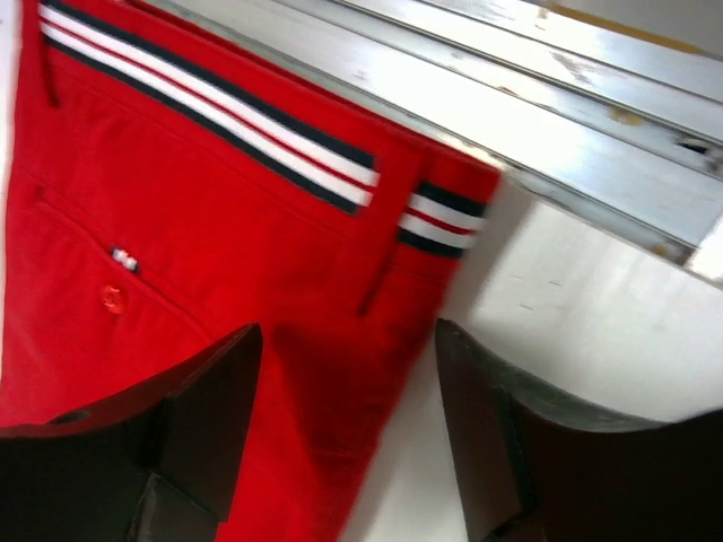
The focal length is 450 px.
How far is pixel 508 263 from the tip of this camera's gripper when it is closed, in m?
0.059

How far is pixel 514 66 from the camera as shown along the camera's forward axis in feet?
0.487

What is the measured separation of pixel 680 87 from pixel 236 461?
161 millimetres

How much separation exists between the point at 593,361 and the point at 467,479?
0.061m

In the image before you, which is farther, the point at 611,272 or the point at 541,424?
the point at 611,272

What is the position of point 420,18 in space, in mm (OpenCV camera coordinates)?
(21, -95, 165)

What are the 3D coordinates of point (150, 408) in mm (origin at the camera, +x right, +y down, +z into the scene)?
(-38, 24, 79)

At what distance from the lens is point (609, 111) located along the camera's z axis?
13.7cm

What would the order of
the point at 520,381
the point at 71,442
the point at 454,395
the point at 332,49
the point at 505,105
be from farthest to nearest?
the point at 332,49 > the point at 505,105 > the point at 454,395 > the point at 520,381 > the point at 71,442

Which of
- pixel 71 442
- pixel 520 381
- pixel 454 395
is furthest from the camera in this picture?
pixel 454 395

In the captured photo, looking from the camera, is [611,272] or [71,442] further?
[611,272]

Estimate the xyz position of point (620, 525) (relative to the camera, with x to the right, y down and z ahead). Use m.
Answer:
(0.029, 0.029, 0.050)

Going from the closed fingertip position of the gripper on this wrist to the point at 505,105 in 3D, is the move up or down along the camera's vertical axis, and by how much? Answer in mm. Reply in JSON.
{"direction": "up", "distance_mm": 76}

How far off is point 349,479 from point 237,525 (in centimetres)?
6.8

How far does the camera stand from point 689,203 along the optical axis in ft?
0.420

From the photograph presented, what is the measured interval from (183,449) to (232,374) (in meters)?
0.032

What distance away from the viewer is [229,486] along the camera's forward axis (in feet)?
0.388

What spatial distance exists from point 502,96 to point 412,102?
0.107ft

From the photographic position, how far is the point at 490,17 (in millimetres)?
151

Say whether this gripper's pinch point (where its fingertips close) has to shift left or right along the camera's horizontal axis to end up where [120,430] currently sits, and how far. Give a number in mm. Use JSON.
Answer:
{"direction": "left", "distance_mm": 32}

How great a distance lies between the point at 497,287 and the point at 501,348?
21 mm

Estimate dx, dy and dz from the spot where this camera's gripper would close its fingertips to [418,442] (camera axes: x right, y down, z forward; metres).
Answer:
(0.027, 0.046, 0.024)

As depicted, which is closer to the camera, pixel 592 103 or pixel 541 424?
pixel 541 424

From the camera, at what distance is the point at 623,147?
13.5 cm

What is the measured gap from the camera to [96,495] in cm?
6.1

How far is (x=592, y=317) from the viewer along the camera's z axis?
14.0 centimetres

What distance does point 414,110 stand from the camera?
0.166m
